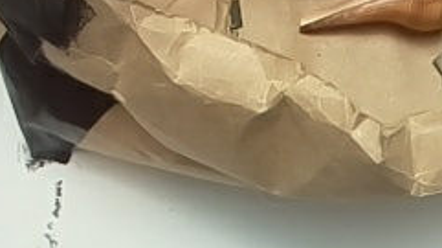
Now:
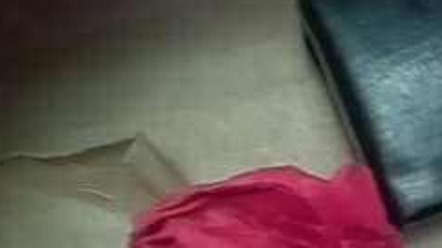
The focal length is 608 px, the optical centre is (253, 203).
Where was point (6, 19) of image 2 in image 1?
out of view
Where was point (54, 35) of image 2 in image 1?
out of view
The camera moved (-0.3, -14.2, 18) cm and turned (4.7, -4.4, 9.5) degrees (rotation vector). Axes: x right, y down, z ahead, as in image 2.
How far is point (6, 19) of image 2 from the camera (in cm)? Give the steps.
In image 1: out of view, so can't triangulate
Depth ≈ 13.1 cm
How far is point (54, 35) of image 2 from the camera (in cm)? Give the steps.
In image 1: out of view, so can't triangulate
Depth ≈ 13.2 cm
